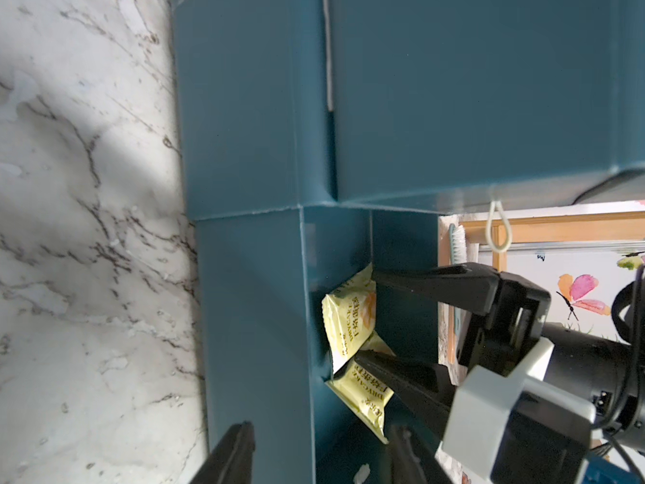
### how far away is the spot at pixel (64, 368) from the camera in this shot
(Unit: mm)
Approx. 105 mm

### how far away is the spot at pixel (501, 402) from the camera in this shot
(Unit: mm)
Approx. 125 mm

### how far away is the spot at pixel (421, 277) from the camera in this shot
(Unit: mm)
Approx. 194 mm

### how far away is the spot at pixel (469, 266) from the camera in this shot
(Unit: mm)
Approx. 212 mm

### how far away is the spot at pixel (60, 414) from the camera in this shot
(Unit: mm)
Approx. 103 mm

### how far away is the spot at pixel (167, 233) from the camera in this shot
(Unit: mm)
Approx. 138 mm

